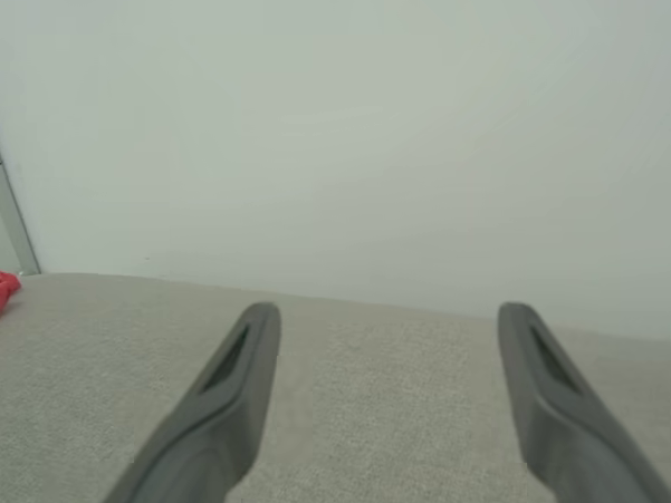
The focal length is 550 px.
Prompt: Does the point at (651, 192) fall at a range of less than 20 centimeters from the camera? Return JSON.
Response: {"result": false}

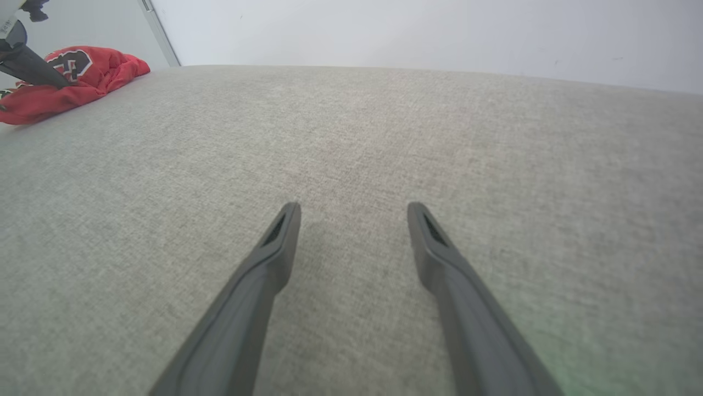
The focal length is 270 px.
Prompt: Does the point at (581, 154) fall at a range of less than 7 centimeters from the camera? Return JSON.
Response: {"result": false}

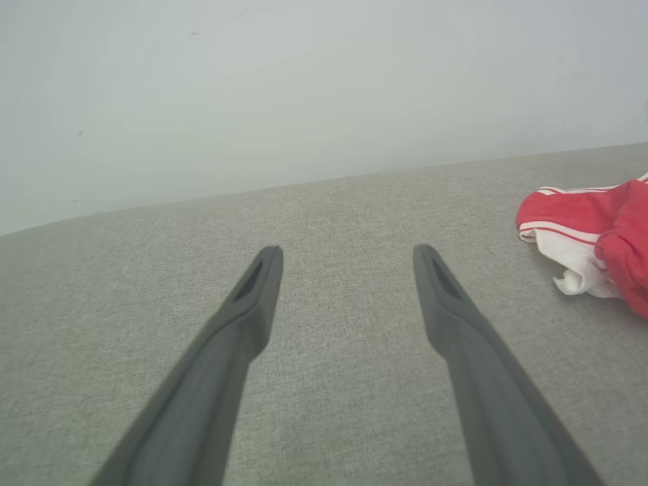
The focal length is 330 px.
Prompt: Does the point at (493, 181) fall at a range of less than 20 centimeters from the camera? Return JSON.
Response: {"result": false}

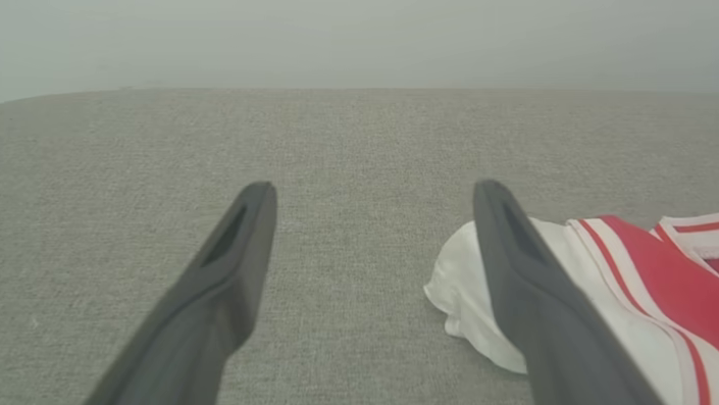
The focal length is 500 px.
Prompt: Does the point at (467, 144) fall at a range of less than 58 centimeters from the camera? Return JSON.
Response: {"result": true}

